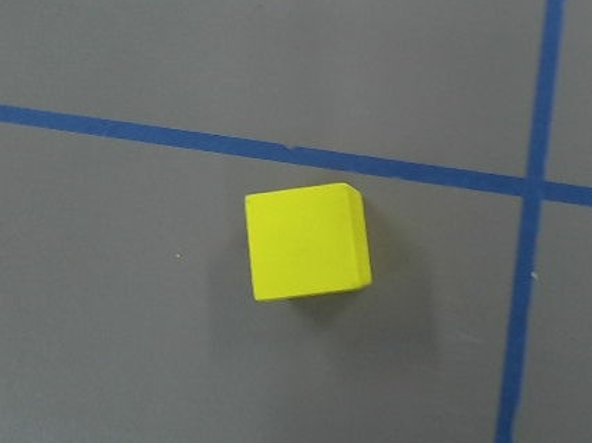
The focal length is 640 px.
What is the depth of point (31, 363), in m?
0.36
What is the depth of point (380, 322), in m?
0.34
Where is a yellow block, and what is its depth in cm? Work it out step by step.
Position in the image: (309, 246)
Opposite edges: (300, 187), (313, 293)
Size in the image = √((313 − 300)² + (293 − 187)²) = 107 px
True size ≈ 4.9 cm
Depth = focal length × true size / size in the image = 640 × 4.9 / 107 = 29.3 cm
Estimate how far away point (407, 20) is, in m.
0.36
